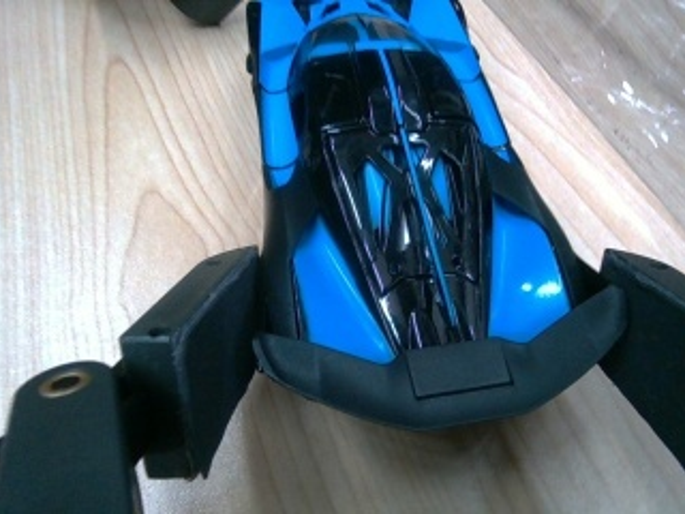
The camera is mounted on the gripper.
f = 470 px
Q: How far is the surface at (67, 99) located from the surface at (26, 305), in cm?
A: 7.1
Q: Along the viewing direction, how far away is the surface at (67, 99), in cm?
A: 15.1
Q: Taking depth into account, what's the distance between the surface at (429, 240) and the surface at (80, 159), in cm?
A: 10.9
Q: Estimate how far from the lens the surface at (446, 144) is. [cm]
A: 9.2
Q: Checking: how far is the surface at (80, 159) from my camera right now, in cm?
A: 13.9
